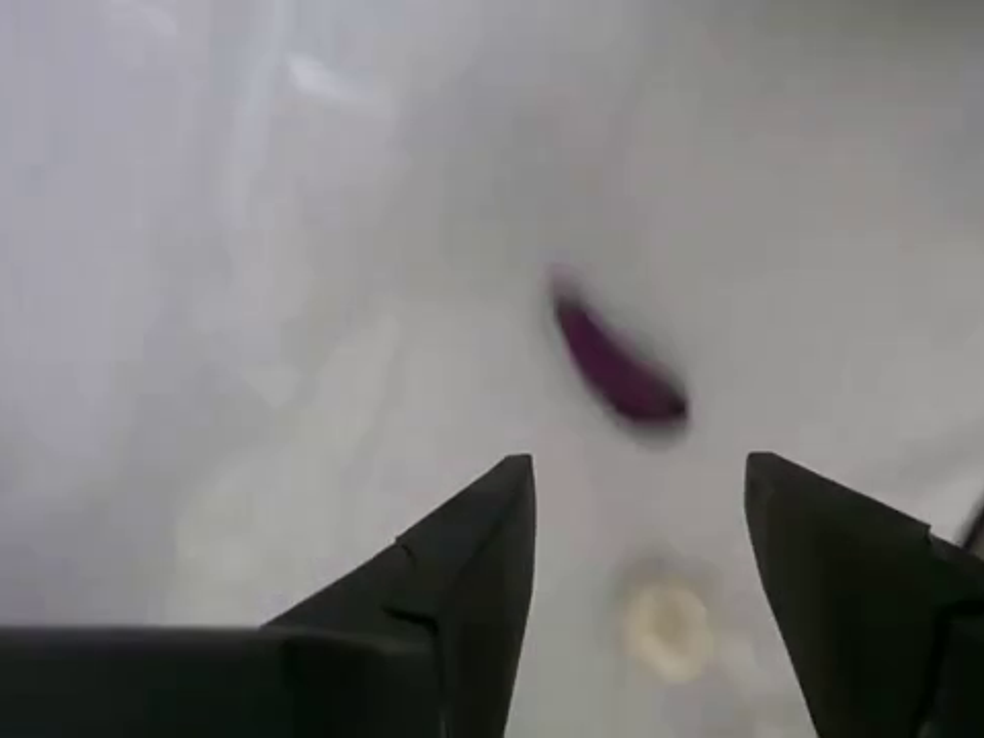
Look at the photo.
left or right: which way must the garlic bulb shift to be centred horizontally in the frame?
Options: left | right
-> left
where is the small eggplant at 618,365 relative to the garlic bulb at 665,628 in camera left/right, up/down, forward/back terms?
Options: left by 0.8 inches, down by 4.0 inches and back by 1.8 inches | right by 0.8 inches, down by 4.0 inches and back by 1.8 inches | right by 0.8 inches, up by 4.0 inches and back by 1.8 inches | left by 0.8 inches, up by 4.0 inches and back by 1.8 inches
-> left by 0.8 inches, up by 4.0 inches and back by 1.8 inches
